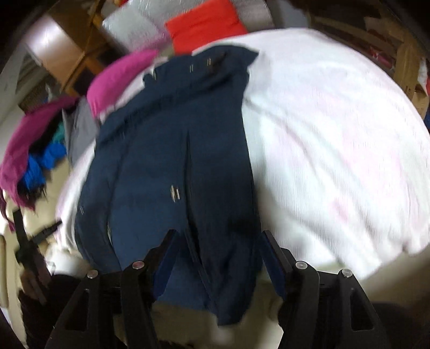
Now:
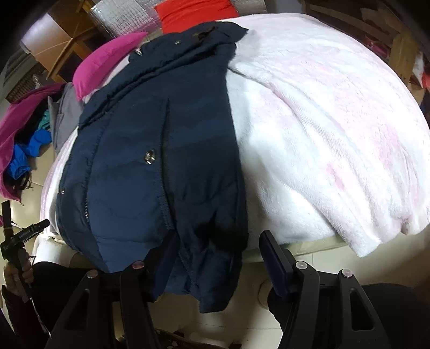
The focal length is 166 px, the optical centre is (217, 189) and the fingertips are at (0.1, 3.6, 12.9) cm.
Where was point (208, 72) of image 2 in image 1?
[224, 104]
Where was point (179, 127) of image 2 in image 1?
[200, 162]
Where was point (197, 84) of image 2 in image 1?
[215, 119]
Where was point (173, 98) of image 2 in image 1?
[192, 131]
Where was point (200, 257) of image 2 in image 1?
[220, 282]
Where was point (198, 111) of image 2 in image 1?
[218, 149]
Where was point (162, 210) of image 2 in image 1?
[187, 241]
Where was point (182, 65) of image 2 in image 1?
[198, 94]
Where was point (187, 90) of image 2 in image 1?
[206, 125]
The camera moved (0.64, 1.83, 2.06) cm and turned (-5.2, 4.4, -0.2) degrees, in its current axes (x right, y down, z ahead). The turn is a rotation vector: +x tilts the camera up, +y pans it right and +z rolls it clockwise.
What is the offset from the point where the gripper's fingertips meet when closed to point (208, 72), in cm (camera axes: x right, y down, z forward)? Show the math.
Same point in image 1: (224, 104)
Lens distortion: too large to triangulate
Depth ≈ 16.8 cm
Right of the camera ≈ -1.1 cm
Down from the camera ≈ -14.6 cm
From the fingertips = (right, down, depth) − fingertips = (-1.1, -14.6, 16.8) − (0.1, 3.6, 12.9) = (-1.2, -18.2, 3.9) cm
Is that point where the fingertips would close? no
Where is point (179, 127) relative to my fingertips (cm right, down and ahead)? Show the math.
Same point in image 1: (200, 162)
Lens distortion: too large to triangulate
Depth ≈ 14.9 cm
Right of the camera ≈ -3.6 cm
Down from the camera ≈ -5.9 cm
From the fingertips = (right, down, depth) − fingertips = (-3.6, -5.9, 14.9) − (0.1, 3.6, 12.9) = (-3.7, -9.5, 2.0) cm
Is that point where the fingertips would close? no
